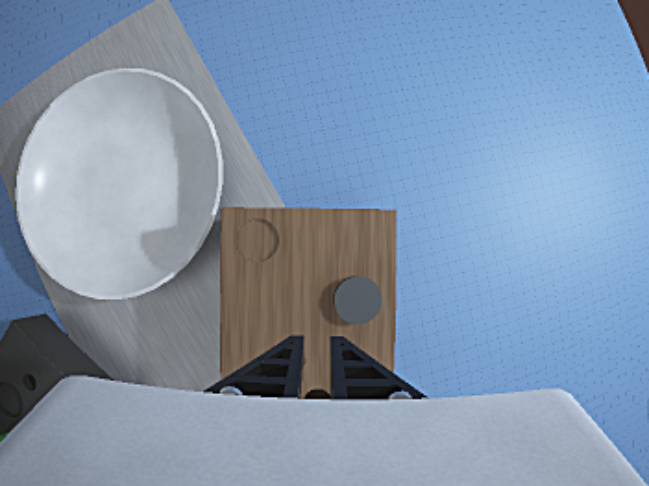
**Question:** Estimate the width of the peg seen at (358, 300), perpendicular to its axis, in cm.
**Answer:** ~2.9 cm

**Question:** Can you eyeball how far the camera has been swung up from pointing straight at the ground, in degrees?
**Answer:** ~3°

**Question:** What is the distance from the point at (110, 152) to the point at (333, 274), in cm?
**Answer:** ~21.4 cm

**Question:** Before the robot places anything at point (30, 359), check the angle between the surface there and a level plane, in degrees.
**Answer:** ~1°

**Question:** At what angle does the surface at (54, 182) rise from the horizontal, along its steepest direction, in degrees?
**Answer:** ~35°

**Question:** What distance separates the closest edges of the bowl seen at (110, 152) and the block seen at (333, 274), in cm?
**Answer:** ~0.9 cm

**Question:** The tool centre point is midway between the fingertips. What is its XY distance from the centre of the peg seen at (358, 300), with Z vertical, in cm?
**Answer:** ~2.8 cm

